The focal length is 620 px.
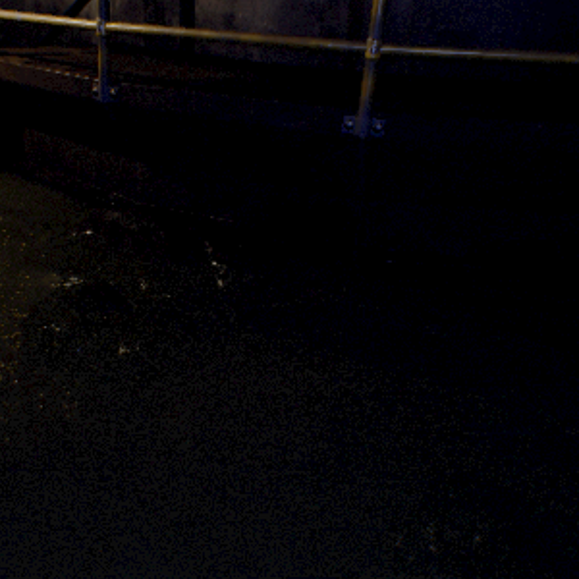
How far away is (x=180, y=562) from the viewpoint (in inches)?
67.9

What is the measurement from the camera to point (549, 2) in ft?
12.0

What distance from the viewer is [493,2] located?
143 inches

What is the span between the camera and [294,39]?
8.39 feet

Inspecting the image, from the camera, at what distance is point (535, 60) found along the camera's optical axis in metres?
2.52

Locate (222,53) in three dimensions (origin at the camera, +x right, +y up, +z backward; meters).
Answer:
(-0.48, 1.66, -4.17)

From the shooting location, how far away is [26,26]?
5.34 m

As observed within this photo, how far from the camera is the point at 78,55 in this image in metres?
3.83

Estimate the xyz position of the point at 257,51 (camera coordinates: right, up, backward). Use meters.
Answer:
(-0.23, 1.59, -4.00)

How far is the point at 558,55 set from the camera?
2511 mm

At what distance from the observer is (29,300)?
2.90m
